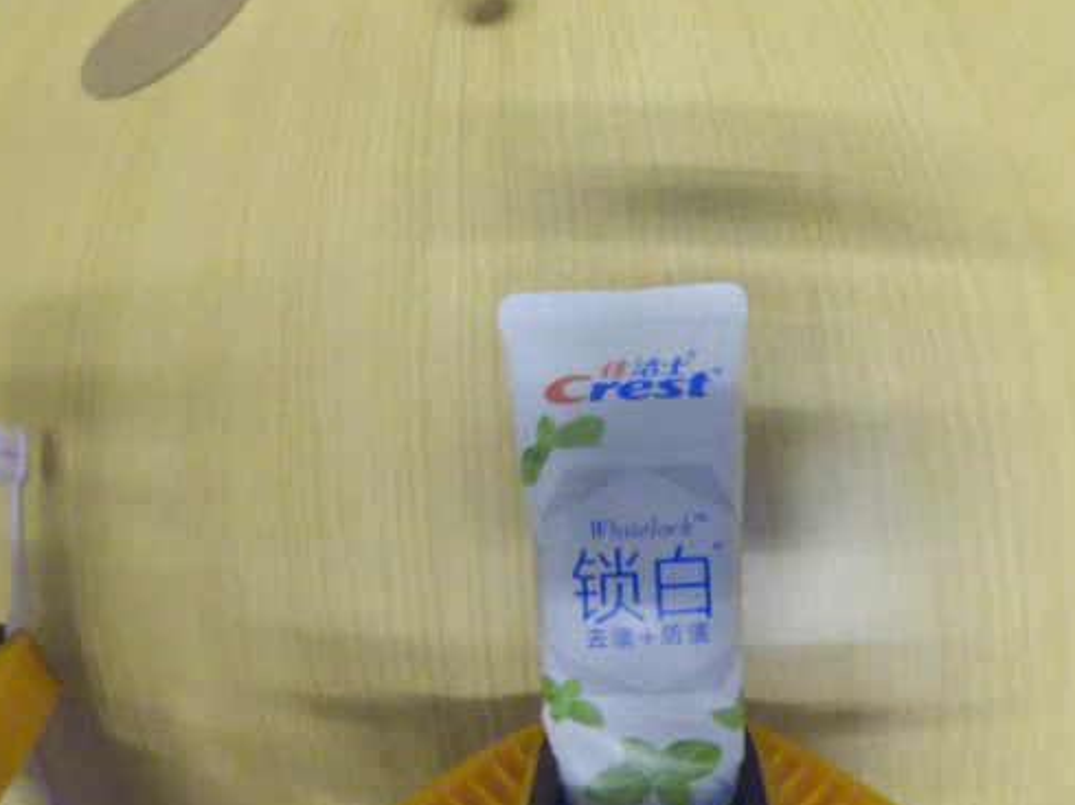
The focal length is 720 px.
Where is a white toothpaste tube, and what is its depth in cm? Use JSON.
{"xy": [630, 571], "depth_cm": 11.1}
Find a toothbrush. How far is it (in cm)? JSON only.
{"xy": [7, 457], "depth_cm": 15.6}
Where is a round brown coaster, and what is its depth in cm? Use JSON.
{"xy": [170, 25], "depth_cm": 17.9}
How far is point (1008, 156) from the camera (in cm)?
15.5
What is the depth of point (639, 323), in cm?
11.1
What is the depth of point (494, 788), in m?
0.111
